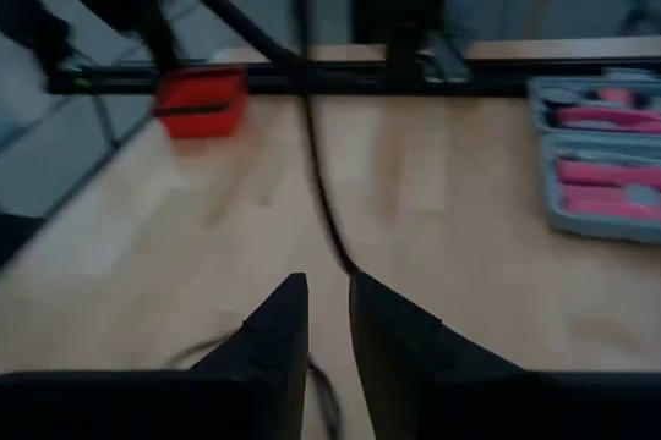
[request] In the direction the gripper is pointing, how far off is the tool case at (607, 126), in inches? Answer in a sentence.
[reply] The approach depth from the fingertips to the tool case at (607, 126) is about 12.4 in.
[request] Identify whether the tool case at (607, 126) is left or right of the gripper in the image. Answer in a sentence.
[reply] The tool case at (607, 126) lies to the gripper's right.
